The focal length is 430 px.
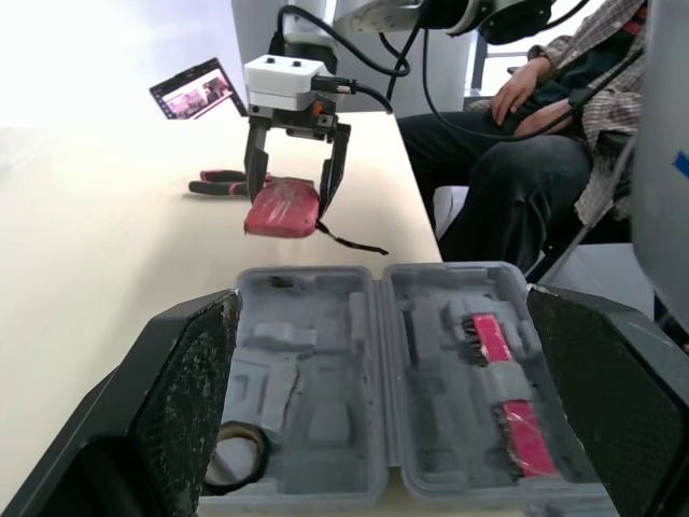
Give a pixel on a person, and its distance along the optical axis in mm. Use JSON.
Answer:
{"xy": [535, 172], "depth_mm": 755}

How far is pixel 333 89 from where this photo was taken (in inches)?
11.87

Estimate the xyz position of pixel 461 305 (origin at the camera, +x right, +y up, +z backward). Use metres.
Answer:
(0.085, -0.034, -0.331)

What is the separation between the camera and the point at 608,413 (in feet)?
0.23

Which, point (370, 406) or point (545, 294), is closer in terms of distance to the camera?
point (545, 294)

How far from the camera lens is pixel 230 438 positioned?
0.25 m

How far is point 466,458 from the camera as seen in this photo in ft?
0.78

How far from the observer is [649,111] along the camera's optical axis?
23.2cm

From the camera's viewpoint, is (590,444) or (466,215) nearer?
(590,444)

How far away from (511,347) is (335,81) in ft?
0.72

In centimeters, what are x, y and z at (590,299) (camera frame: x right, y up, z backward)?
(4.5, -0.7, -8.1)

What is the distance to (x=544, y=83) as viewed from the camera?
1.04 meters

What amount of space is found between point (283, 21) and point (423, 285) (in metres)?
0.24

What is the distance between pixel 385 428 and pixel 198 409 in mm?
192

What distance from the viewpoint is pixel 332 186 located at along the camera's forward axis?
14.46 inches

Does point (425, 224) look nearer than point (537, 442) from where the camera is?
No

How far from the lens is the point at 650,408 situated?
0.203 feet

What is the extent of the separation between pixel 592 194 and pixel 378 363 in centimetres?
76.0
